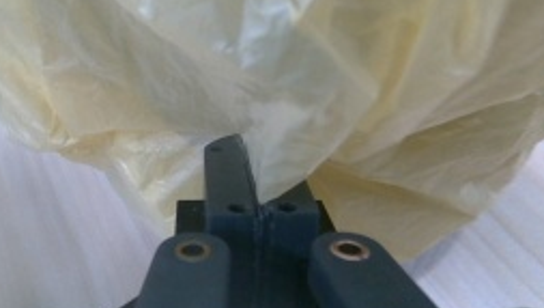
Q: Which one's nearer, point x=248, y=266 or point x=56, y=190?
A: Point x=248, y=266.
Q: How far away from the viewer does point x=323, y=72 sit?
A: 84 millimeters.
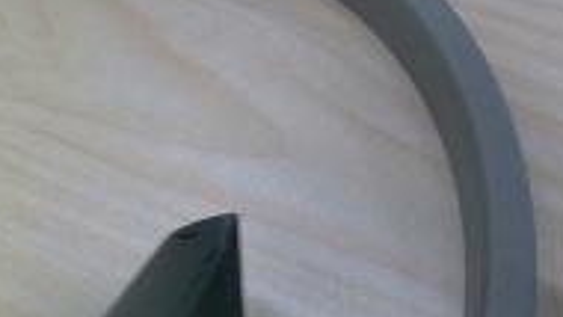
Q: Which one's nearer, point x=238, y=1 or point x=208, y=167?
A: Point x=208, y=167.
Q: How far away from the viewer does point x=87, y=10 sit?
A: 161 millimeters.
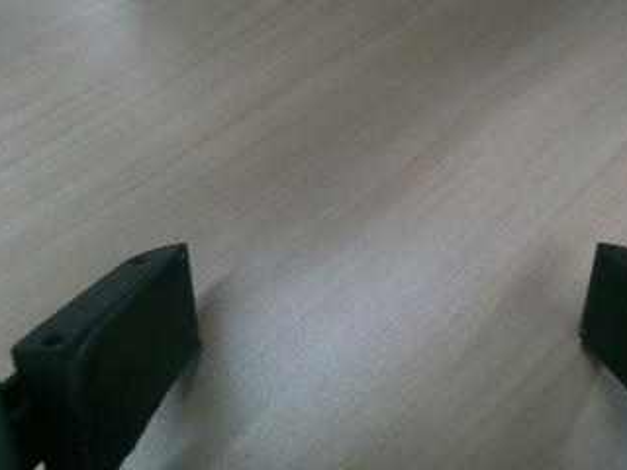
Q: Which one's nearer, point x=437, y=261 or point x=75, y=93?
A: Point x=437, y=261.
Q: How far away from the viewer does point x=326, y=181 sit?
A: 123 millimeters.
